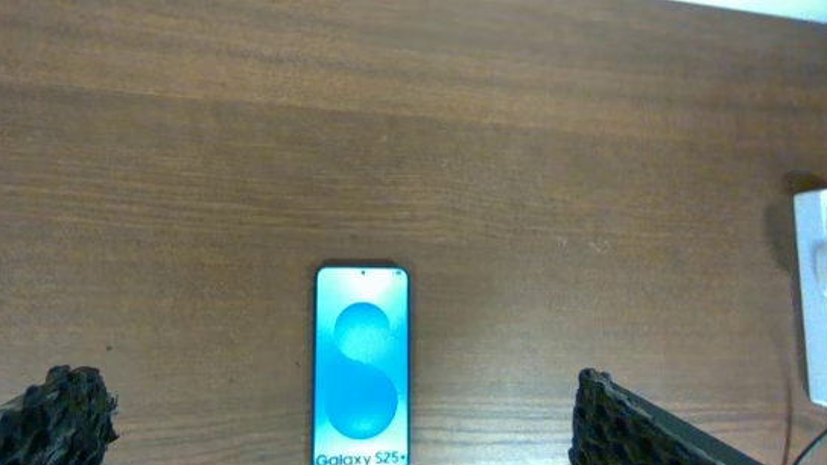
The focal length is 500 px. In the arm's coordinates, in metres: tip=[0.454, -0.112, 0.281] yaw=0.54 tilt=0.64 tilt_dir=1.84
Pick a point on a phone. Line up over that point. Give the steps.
Phone: pixel (361, 368)
Spot straight below the gripper: (272, 329)
Gap right in the image ≈ 0.067 m
Gap up in the image ≈ -0.030 m
Image right, in the arm's axes = (cos(yaw), sin(yaw)) = (cos(0.54), sin(0.54)) = (0.858, 0.514)
Image up, in the arm's axes = (-sin(yaw), cos(yaw)) = (-0.514, 0.858)
Move = gap right · image right + gap up · image up = 0.067 · (0.858, 0.514) + (-0.030) · (-0.514, 0.858) = (0.073, 0.009) m
Target = tip + move = (0.454, -0.112) + (0.073, 0.009) = (0.527, -0.103) m
Length of the move = √(0.073² + 0.009²) = 0.074 m
Lined up to begin with (within 0.02 m)? 0.074 ≥ 0.02, so no
